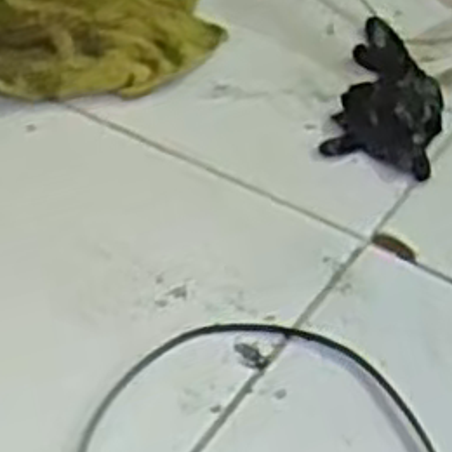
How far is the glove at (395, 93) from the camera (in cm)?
93.1
